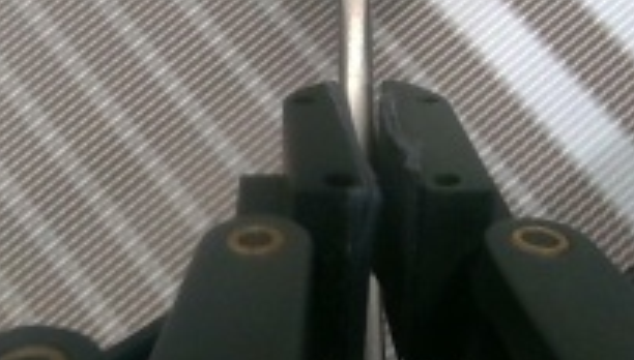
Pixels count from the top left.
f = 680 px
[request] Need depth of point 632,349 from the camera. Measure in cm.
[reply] It's 6.2 centimeters away.
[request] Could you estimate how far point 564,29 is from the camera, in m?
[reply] Around 0.134 meters.
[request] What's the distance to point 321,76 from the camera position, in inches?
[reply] I'd estimate 5.3 inches.
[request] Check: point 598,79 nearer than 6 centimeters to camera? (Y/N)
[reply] N
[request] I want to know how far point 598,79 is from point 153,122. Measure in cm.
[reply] Roughly 8.7 centimeters in a straight line.
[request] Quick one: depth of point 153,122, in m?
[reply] Around 0.133 meters.
